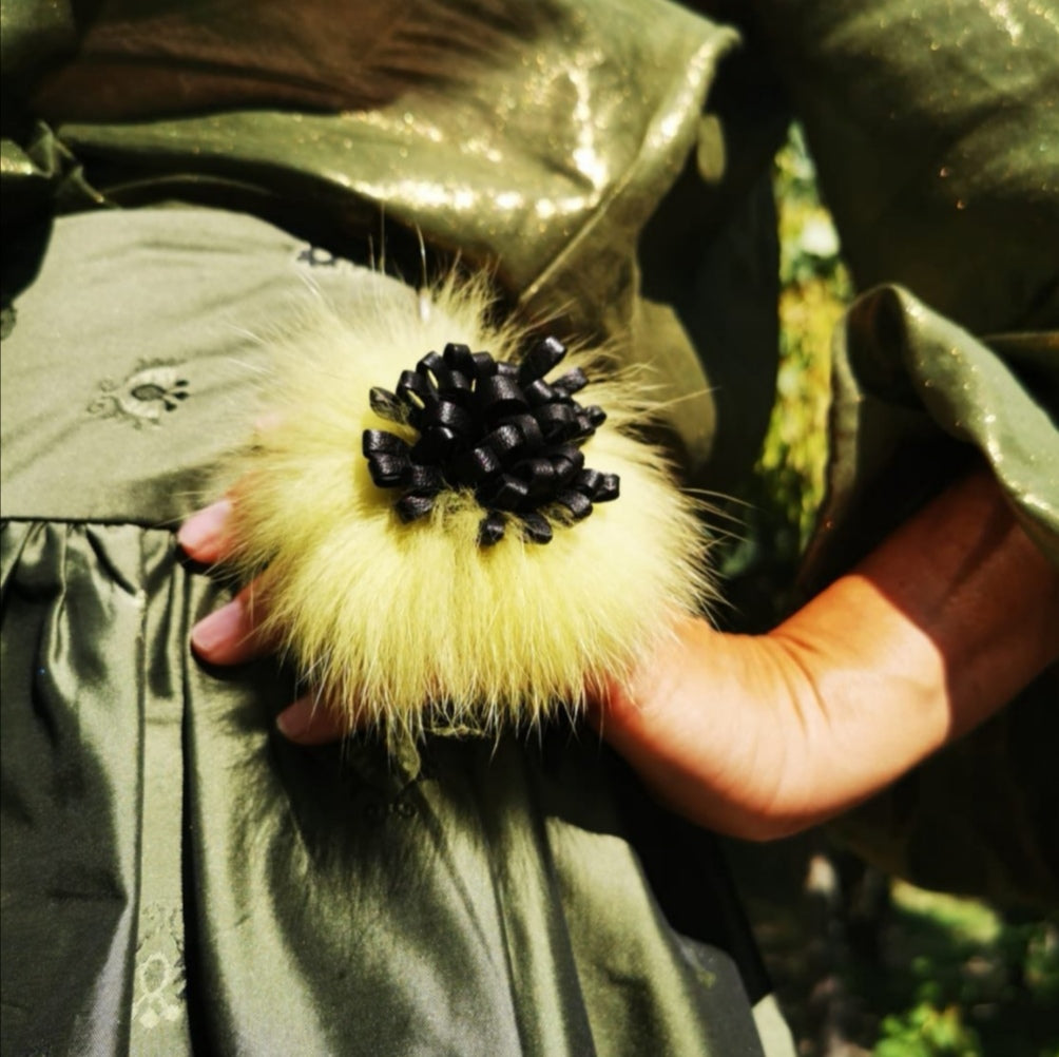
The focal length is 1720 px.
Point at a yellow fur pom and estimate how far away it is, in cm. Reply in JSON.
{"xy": [435, 567], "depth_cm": 45.9}
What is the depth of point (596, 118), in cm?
54.8
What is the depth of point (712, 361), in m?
0.605
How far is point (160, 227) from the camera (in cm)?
54.8
